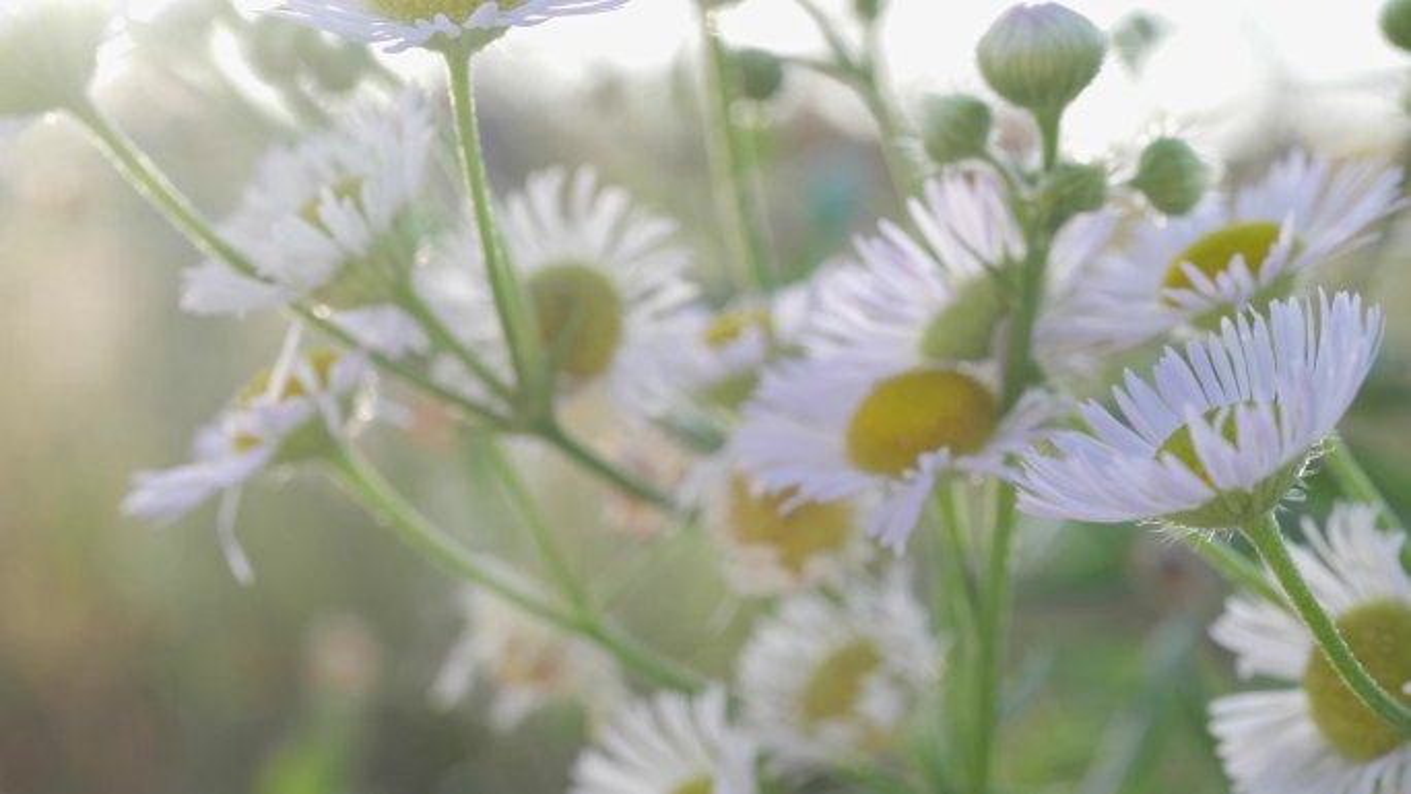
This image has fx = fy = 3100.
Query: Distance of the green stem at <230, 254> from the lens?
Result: 17 centimetres
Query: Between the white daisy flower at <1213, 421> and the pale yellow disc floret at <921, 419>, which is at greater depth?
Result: the pale yellow disc floret
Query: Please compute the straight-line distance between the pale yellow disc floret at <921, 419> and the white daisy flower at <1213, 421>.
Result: 3 centimetres
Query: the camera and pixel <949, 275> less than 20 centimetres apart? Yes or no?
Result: yes
